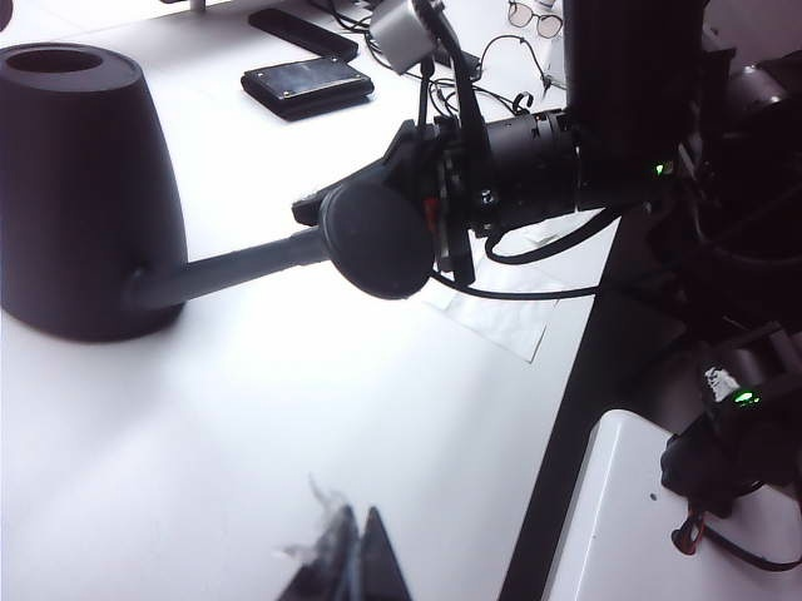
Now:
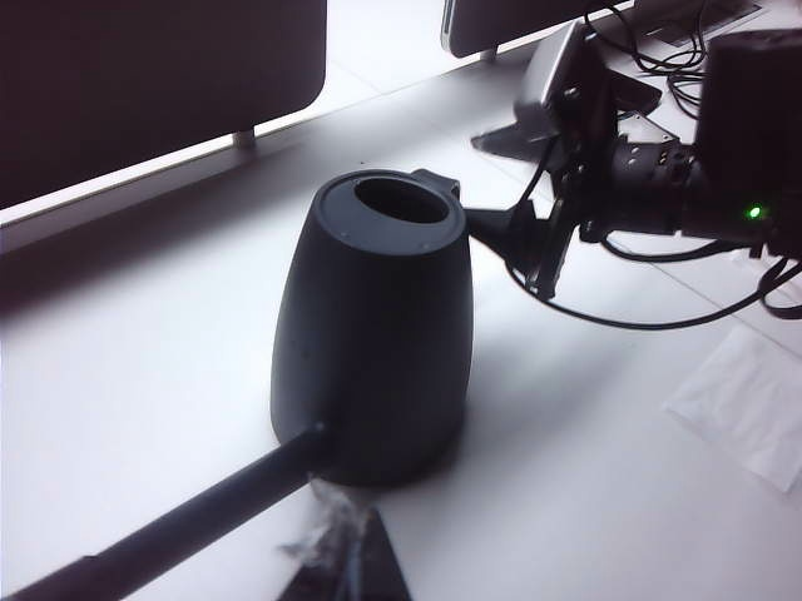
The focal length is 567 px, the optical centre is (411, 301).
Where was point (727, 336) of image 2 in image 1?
hidden
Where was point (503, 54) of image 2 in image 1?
[213, 6]
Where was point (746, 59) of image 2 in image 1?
moved
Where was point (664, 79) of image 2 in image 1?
[362, 36]
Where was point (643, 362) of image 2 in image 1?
hidden
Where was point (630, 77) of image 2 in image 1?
[333, 32]
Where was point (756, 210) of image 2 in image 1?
moved
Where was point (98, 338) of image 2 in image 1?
out of view
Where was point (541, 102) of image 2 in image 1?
moved
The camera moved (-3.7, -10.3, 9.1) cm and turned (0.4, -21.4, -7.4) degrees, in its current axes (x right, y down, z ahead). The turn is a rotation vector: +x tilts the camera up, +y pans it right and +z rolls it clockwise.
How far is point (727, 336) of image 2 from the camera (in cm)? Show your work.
Same point in image 1: hidden, so can't triangulate
Depth ≈ 49.5 cm
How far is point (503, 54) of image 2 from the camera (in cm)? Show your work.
Same point in image 1: (213, 6)
Lens distortion: small
Without the rotation = (213, 6) rotated by (-0.4, 21.4, 7.4) degrees = (469, 15)
Shift in y = 15 − 54 = -39 px
Pixels from centre = 15 − 301 = -286 px
Depth = (focal length × move down − pixels from centre × move ahead) / shift = (567 × (-10.3) − (-286) × 9.1) / (-39) = (-5840.1 − (-2602.6)) / (-39) = -3237.5 / (-39) = 83.0 cm
